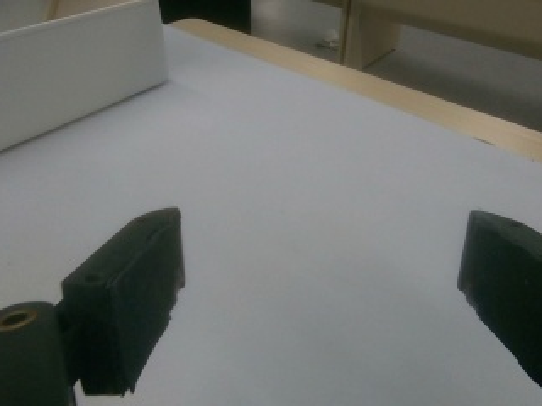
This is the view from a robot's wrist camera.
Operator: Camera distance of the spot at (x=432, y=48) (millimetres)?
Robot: 2192 mm
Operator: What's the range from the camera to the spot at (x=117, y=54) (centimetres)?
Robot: 37.6 cm
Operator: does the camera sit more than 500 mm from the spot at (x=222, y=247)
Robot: no
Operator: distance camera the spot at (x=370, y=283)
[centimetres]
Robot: 23.8 cm
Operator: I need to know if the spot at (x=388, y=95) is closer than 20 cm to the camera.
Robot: no
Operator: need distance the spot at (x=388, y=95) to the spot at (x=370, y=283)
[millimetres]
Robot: 303 mm
